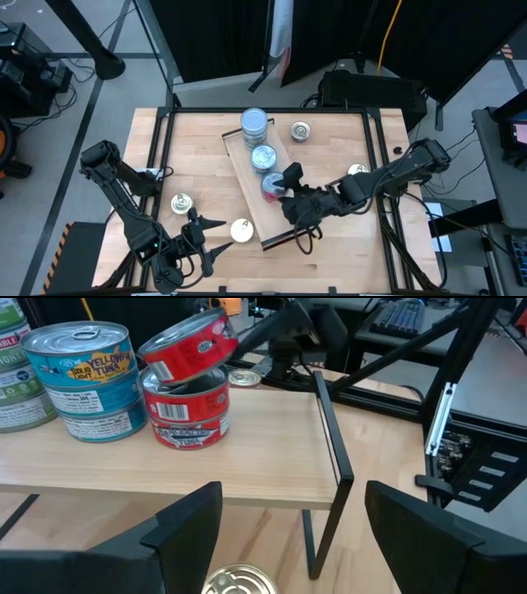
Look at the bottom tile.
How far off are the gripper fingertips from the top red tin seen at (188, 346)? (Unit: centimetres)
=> Close to 15.5 centimetres.
